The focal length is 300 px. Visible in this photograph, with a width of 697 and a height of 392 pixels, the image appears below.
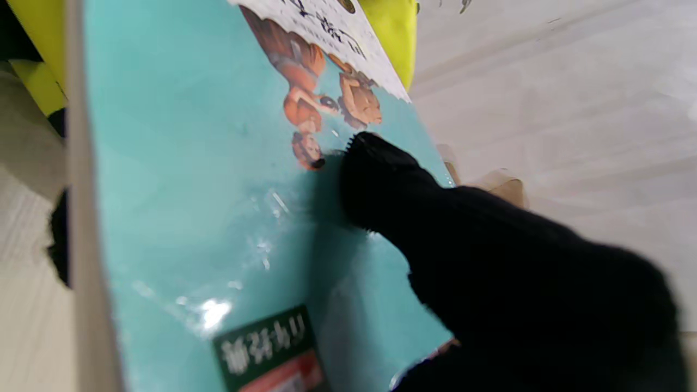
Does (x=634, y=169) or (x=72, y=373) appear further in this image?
(x=634, y=169)

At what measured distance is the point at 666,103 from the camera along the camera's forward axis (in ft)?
1.566

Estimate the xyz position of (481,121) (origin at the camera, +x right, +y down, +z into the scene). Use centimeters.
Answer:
(29.9, -15.3, 61.2)

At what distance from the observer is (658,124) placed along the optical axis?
1.547 ft

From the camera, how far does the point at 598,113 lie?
20.43 inches

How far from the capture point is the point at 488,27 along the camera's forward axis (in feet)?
2.286

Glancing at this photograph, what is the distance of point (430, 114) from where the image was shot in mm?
672

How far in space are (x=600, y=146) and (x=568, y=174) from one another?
0.224ft

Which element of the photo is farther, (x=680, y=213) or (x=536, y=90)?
(x=536, y=90)

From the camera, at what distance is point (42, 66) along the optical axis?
151mm

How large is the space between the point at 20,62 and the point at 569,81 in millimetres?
754

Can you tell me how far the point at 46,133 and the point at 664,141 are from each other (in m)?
0.747

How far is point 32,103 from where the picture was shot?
6.58 inches

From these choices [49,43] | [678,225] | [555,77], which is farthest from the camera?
[555,77]

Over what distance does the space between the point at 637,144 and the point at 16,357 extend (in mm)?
739

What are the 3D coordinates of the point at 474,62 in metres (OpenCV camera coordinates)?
(0.316, -0.305, 0.678)

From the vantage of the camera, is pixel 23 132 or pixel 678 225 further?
pixel 678 225

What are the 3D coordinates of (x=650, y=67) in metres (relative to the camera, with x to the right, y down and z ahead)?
(0.551, -0.223, 0.509)

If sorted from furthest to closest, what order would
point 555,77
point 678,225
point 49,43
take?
point 555,77 > point 678,225 > point 49,43

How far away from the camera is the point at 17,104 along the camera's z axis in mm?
160

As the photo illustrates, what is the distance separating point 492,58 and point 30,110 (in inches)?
30.08

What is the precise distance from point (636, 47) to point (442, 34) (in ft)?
1.246

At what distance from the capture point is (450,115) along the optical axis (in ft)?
2.131
